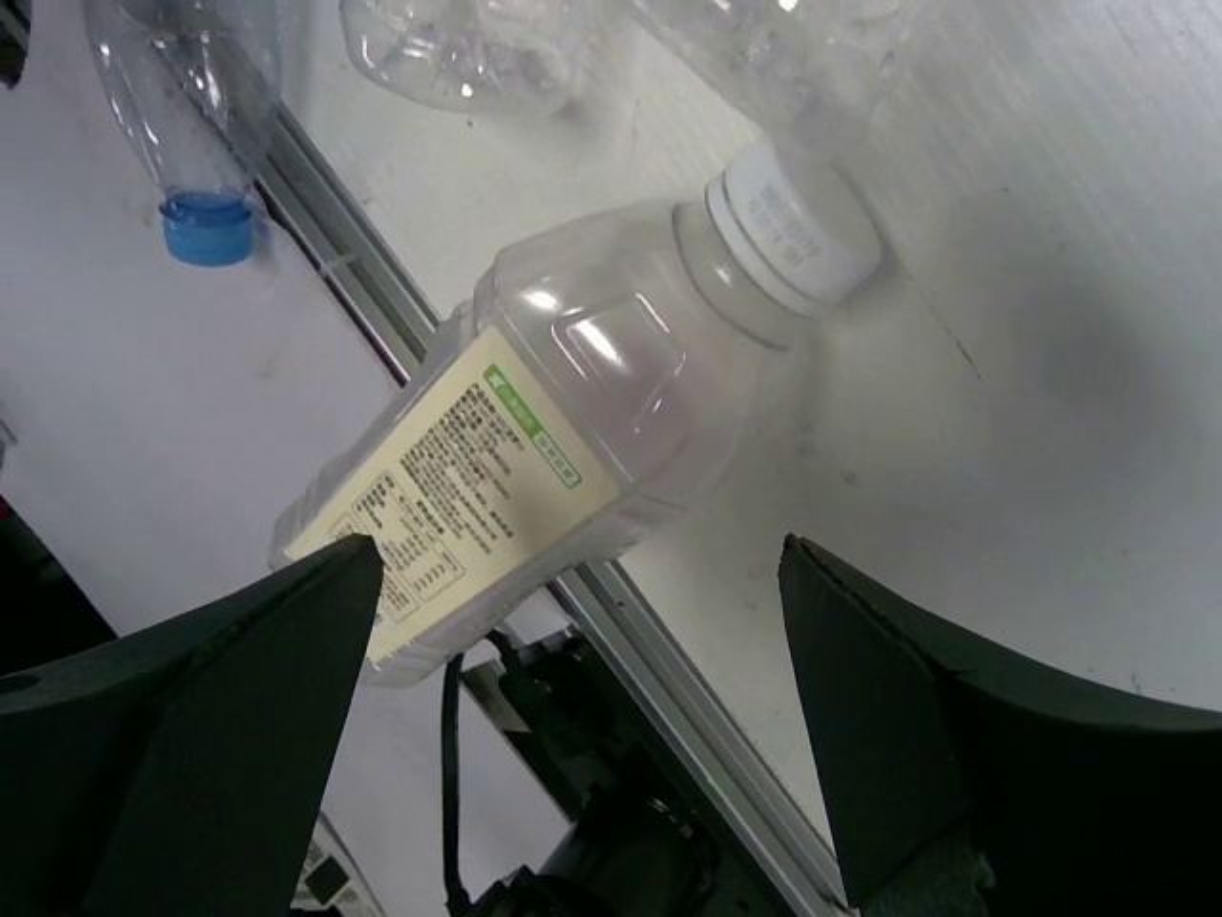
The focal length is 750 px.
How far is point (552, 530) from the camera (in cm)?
19.4
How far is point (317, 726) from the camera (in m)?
0.120
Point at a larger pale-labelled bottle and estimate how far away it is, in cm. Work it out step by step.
Position in the image: (583, 400)
Edges: (459, 308), (695, 503)
Apparent size = √((695 - 459)² + (503 - 308)²) = 306 px
True size ≈ 7.8 cm
Depth = focal length × true size / apparent size = 750 × 7.8 / 306 = 19.1 cm
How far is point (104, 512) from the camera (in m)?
0.600
